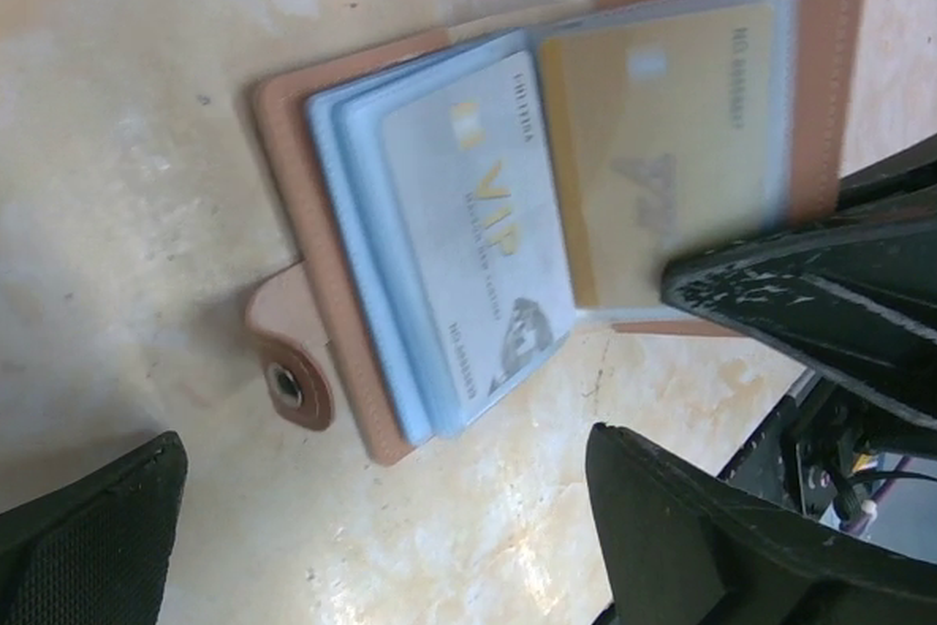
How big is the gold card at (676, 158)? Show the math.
Actual span ≈ 6.4 cm
Opposite edges: (656, 21), (691, 251)
Span in pixels = √((691 - 656)² + (251 - 21)²) = 233 px
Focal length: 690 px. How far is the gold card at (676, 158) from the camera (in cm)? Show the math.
Depth = focal length · actual span / span in pixels = 690 · 6.4 / 233 = 19.0 cm
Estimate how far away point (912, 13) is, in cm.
43.5
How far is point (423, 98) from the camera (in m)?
0.164
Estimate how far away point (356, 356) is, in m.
0.183
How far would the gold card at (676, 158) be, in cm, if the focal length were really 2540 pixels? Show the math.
Depth = focal length · actual span / span in pixels = 2540 · 6.4 / 233 = 69.8 cm
